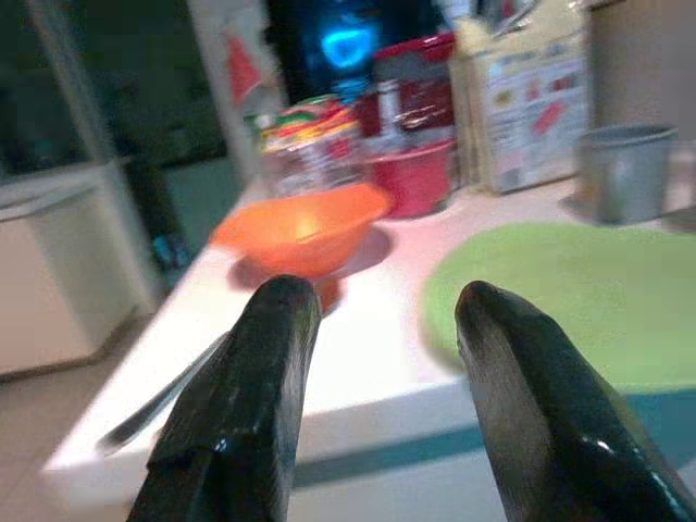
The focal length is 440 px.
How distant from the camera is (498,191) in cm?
57.0

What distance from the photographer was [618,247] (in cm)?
35.2

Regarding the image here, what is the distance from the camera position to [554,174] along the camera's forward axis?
1.868 feet

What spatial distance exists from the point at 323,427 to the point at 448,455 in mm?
97

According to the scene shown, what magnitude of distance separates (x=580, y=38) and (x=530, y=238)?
302mm

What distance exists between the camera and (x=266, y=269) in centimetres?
42.4

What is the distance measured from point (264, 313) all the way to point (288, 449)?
23mm

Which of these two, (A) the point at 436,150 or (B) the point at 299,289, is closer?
(B) the point at 299,289

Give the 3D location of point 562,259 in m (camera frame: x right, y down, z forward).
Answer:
(0.171, -0.001, 0.359)

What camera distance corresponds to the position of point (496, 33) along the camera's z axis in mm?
573

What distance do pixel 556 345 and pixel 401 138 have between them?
585mm

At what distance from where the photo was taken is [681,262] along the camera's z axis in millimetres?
311

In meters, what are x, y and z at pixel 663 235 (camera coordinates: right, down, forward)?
(0.244, -0.019, 0.344)

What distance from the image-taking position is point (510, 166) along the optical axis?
1.837ft

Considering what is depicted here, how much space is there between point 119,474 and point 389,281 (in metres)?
0.244

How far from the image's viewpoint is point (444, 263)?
1.220 feet

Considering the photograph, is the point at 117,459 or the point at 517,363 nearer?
the point at 517,363

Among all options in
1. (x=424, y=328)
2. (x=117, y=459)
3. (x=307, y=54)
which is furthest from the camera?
(x=307, y=54)

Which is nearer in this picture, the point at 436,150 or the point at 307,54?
the point at 436,150

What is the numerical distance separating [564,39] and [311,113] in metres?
0.358

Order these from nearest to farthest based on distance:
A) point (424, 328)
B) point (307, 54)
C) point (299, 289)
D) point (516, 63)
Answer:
point (299, 289), point (424, 328), point (516, 63), point (307, 54)

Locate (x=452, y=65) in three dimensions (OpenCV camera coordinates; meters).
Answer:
(0.131, -0.255, 0.576)

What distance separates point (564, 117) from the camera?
551 mm
